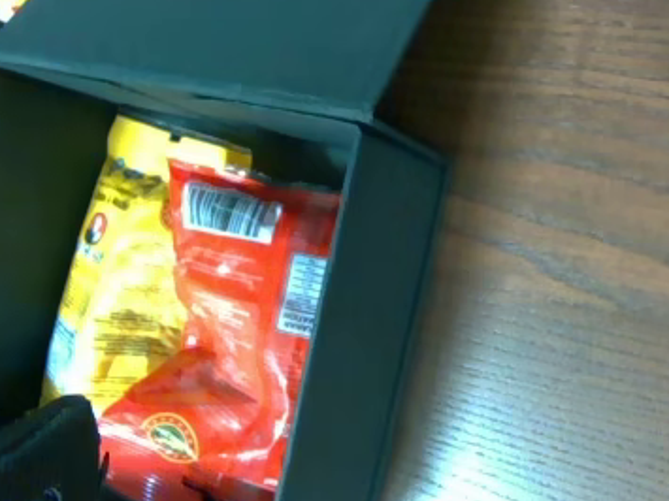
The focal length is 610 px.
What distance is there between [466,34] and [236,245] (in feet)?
0.431

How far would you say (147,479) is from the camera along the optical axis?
0.885 feet

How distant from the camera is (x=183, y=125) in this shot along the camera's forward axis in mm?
316

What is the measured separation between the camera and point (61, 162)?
31.9 centimetres

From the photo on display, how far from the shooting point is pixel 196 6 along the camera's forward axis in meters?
0.243

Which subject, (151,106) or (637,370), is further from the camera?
(151,106)

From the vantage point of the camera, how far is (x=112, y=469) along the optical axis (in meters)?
0.272

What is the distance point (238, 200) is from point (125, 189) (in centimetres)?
9.2

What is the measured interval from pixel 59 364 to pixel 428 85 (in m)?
0.225

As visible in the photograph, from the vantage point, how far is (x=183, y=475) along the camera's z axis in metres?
0.267

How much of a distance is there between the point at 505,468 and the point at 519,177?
116 mm

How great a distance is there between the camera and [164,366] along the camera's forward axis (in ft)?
0.956

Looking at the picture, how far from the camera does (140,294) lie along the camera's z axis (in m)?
0.291

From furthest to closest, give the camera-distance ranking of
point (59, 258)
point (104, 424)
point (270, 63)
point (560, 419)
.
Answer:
point (59, 258)
point (104, 424)
point (560, 419)
point (270, 63)

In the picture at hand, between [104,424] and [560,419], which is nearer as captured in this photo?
[560,419]

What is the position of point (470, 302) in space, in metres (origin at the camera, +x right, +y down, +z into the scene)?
(0.056, 0.021, 0.250)

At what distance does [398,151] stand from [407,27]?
42 mm

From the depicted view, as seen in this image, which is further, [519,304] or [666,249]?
[519,304]

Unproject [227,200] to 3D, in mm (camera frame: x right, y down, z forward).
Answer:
(-43, -21, 254)

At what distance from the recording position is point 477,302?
0.817 feet

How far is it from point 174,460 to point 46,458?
0.185 meters

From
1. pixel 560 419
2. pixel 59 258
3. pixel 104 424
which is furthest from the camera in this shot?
pixel 59 258

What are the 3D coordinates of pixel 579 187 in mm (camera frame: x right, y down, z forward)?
(95, -25, 230)
